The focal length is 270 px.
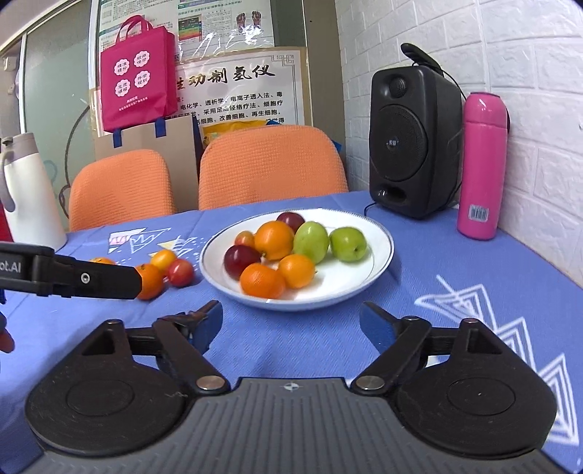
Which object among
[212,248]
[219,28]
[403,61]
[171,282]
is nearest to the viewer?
[171,282]

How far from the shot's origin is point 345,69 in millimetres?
903

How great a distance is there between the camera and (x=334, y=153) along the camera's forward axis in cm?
65.5

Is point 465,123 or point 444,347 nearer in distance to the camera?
point 444,347

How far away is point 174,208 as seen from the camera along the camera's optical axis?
2.170ft

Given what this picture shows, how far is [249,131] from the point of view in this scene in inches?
25.12

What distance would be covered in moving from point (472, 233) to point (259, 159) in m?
0.494

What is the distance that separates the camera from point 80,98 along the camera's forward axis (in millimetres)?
859

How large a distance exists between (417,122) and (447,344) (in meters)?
0.333

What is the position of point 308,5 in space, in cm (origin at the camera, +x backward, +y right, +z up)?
(-81.4, 5.9, 95.5)

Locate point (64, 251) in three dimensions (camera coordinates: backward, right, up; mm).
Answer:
(-397, -454, -26)

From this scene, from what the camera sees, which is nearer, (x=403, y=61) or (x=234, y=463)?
(x=234, y=463)

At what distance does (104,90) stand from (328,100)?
2.993 feet

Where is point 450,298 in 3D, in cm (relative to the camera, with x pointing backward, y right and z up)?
(-22.3, 14.8, -5.7)

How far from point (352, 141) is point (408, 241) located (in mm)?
769

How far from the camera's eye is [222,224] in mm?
446

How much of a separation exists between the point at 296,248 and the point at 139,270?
0.558 ft

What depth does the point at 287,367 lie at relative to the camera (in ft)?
0.586

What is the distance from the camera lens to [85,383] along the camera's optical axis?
0.146ft

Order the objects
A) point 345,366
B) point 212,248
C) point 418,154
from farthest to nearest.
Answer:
point 418,154 > point 212,248 > point 345,366

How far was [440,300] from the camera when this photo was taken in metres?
0.224

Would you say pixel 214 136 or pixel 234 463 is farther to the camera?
pixel 214 136

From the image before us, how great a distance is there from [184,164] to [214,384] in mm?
920
